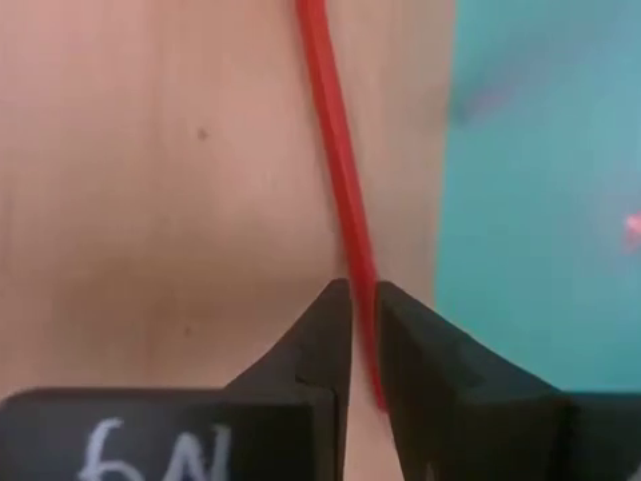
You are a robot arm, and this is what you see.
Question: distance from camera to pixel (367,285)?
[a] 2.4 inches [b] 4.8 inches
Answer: [b] 4.8 inches

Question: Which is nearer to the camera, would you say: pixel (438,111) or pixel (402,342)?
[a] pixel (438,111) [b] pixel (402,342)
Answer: [b] pixel (402,342)

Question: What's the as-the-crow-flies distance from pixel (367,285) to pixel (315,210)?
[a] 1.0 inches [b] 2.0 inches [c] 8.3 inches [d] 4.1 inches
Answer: [a] 1.0 inches

